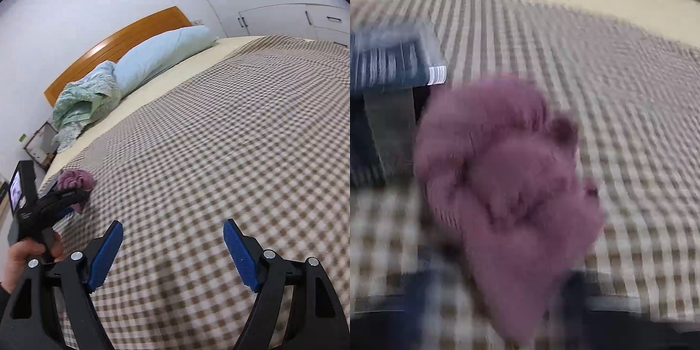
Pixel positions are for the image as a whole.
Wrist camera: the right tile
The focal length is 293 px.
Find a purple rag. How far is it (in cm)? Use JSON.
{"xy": [499, 190], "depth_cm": 9.0}
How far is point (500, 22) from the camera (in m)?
0.282
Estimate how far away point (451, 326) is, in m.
0.109
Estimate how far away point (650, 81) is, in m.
0.255
